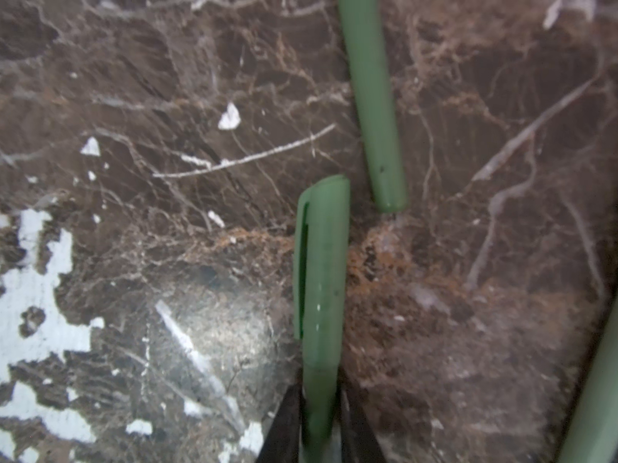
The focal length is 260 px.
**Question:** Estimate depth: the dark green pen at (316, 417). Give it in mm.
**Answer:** 87

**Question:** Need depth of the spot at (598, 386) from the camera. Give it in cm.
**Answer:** 8.1

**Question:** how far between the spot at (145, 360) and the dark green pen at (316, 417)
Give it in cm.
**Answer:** 7.0

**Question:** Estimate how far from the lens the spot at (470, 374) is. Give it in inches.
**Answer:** 3.6

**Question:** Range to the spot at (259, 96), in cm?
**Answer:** 8.8

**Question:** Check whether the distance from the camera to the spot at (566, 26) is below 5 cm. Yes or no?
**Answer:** No

